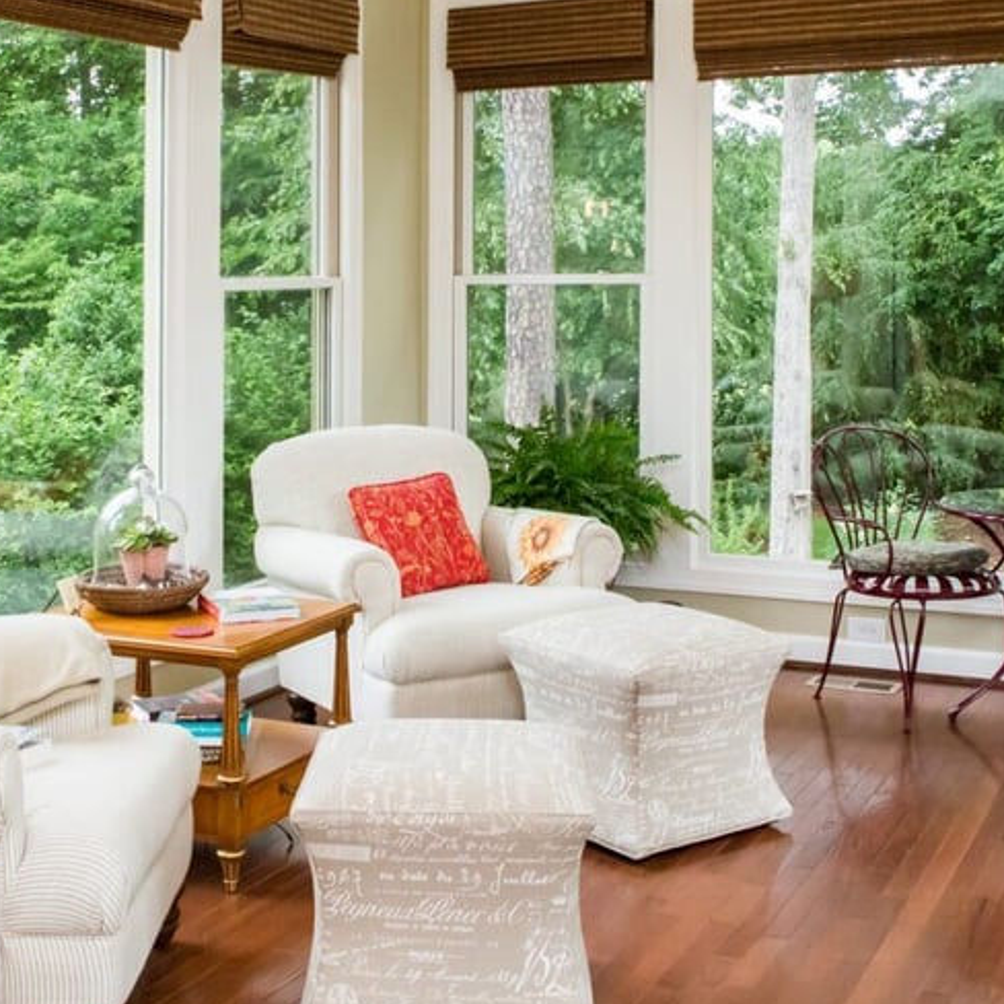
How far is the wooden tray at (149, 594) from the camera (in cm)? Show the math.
Endpoints: (76, 590), (206, 588)
Physical size ≈ 30.2 cm
Apparent size = √((206 − 76)² + (590 − 588)²) = 130 px
Focal length ≈ 1680 px
Distance = focal length × physical size ÷ apparent size = 1680 × 30.2 ÷ 130 = 390.3 cm
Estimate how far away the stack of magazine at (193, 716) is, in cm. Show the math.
Endpoints: (133, 701), (247, 745)
Physical size ≈ 28.8 cm
Apparent size = √((247 − 133)² + (745 − 701)²) = 122 px
Distance = focal length × physical size ÷ apparent size = 1680 × 28.8 ÷ 122 = 396.6 cm
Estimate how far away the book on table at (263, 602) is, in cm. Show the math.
Endpoints: (216, 607), (299, 601)
Physical size ≈ 20.0 cm
Apparent size = √((299 − 216)² + (607 − 601)²) = 83 px
Distance = focal length × physical size ÷ apparent size = 1680 × 20.0 ÷ 83 = 404.8 cm
